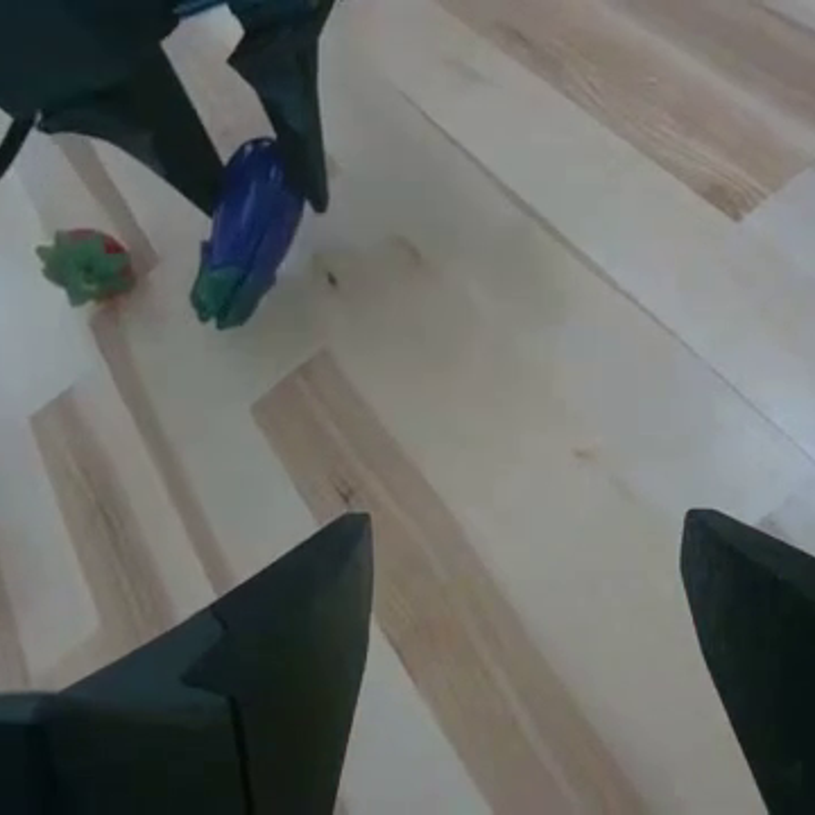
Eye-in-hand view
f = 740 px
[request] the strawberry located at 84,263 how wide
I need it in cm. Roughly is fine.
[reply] 4 cm
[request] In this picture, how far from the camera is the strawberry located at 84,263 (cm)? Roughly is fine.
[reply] 32 cm
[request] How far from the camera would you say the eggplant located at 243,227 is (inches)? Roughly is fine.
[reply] 11 in
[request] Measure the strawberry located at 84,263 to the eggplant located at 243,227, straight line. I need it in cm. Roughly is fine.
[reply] 9 cm
